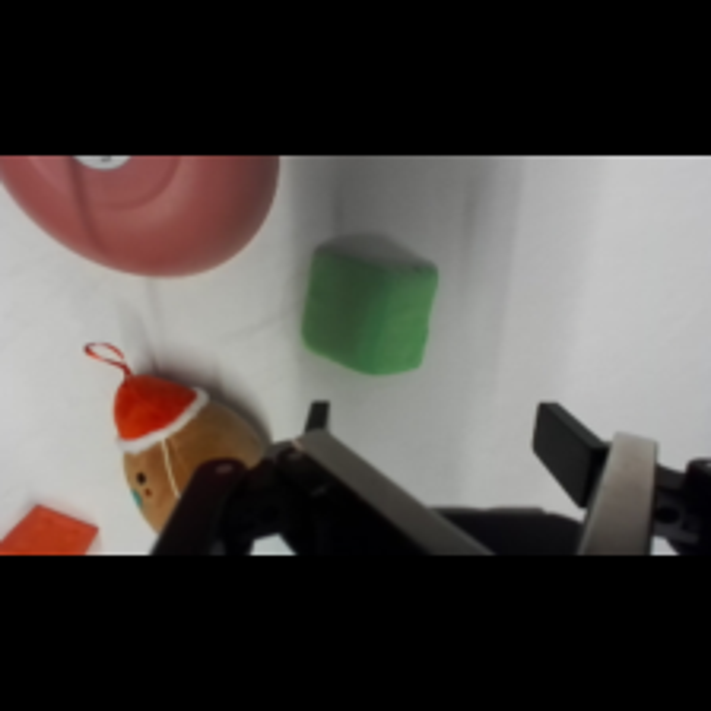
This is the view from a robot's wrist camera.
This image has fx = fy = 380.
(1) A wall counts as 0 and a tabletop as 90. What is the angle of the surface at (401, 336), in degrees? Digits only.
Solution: 53
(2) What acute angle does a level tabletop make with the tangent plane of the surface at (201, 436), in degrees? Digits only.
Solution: 45
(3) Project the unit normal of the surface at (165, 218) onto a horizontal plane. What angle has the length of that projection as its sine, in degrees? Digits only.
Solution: 29
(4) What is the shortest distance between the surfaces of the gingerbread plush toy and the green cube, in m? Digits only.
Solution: 0.071
